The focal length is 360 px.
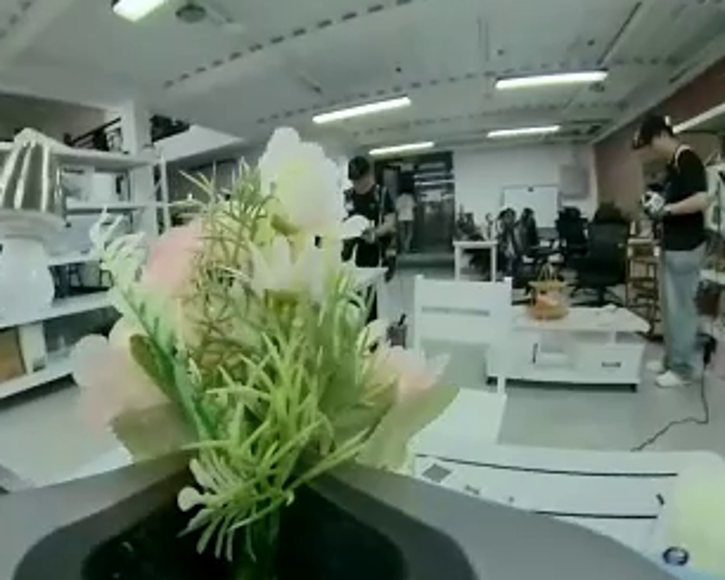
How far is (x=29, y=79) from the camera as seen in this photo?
1962 millimetres

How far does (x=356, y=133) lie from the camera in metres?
5.342

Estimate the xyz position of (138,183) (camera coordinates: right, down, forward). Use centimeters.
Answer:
(-228.6, -113.6, 314.1)

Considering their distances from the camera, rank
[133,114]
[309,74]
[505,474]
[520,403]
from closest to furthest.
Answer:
[505,474] < [520,403] < [133,114] < [309,74]

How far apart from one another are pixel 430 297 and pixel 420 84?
4.093 m

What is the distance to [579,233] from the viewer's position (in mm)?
4859

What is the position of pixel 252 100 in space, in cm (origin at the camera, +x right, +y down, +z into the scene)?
(-134.6, -252.5, 421.9)

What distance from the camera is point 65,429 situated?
1592mm

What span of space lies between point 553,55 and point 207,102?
4220mm

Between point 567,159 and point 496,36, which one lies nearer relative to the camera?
point 496,36

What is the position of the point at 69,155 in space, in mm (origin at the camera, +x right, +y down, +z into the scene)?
(-2139, -1040, 1986)

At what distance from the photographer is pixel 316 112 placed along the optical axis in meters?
4.896

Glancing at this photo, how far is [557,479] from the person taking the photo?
1.313 ft

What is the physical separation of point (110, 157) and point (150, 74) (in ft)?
4.541

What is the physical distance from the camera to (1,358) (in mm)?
1639

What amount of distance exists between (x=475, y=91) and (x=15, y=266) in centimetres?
548.0

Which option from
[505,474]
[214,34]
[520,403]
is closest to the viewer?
[505,474]

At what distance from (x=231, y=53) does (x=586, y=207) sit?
5284mm

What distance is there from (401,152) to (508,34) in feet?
7.856

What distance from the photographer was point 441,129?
17.044 feet

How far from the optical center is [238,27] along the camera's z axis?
7.023 ft

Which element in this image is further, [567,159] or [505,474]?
[567,159]

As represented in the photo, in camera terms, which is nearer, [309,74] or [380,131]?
[309,74]
